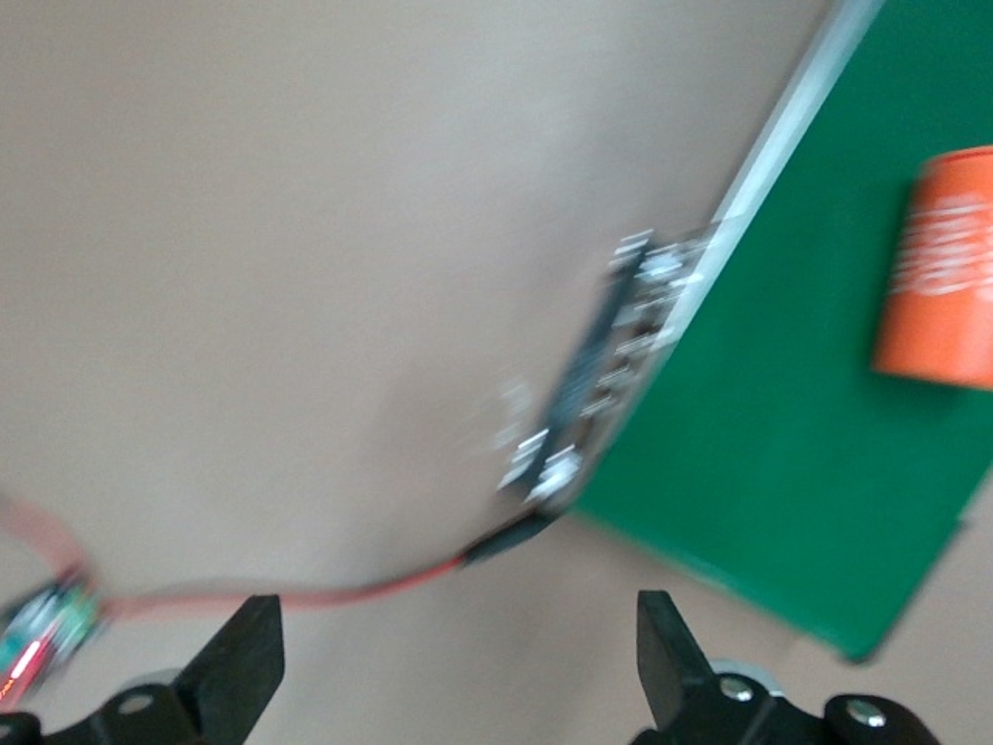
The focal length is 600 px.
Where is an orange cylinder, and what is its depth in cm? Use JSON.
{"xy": [936, 332], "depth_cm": 22.6}
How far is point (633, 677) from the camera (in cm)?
33.1
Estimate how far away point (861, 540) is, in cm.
25.2
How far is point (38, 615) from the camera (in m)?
0.30
